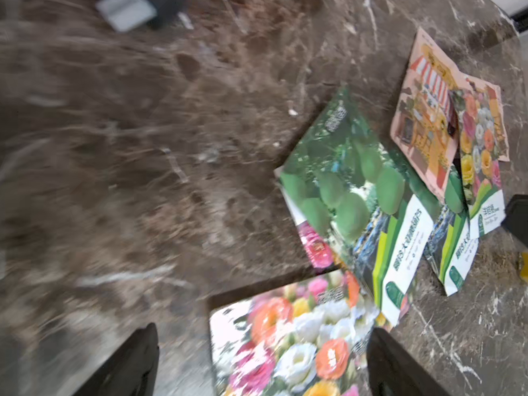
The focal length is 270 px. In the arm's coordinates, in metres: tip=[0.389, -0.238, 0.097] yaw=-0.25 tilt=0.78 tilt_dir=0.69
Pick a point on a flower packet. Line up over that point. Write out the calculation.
Flower packet: pixel (479, 163)
Where the gripper would land: (190, 295)
Offset right in the image: about 0.373 m
Offset up in the image: about 0.117 m
Image right, in the arm's axes = (cos(yaw), sin(yaw)) = (cos(-0.25), sin(-0.25)) = (0.969, -0.247)
Image up, in the arm's axes = (-sin(yaw), cos(yaw)) = (0.247, 0.969)
Move = offset right * image right + offset up * image up = 0.373 * (0.969, -0.247) + 0.117 * (0.247, 0.969) = (0.390, 0.021) m
Target = tip + move = (0.389, -0.238) + (0.390, 0.021) = (0.779, -0.217) m
Length of the move = sqrt(0.390^2 + 0.021^2) = 0.391 m
Lined up to begin with (within 0.02 m)? 0.391 >= 0.02, so no
